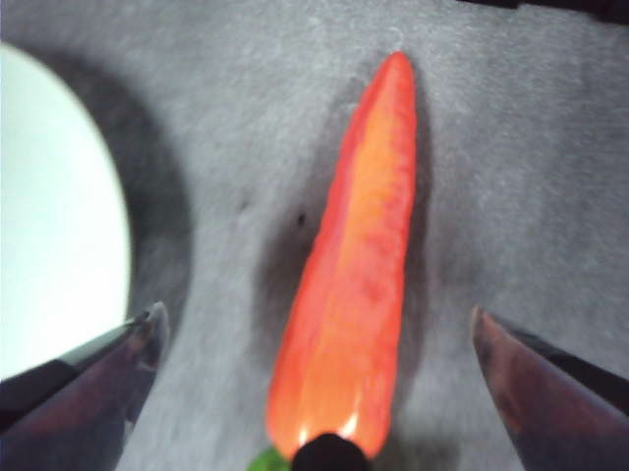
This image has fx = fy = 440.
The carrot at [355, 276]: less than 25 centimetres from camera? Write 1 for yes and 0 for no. 1
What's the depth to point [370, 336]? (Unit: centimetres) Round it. About 13 centimetres.
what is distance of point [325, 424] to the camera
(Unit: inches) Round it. About 5 inches.
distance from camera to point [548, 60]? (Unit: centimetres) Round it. About 17 centimetres.
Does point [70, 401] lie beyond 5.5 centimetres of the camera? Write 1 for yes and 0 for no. 1
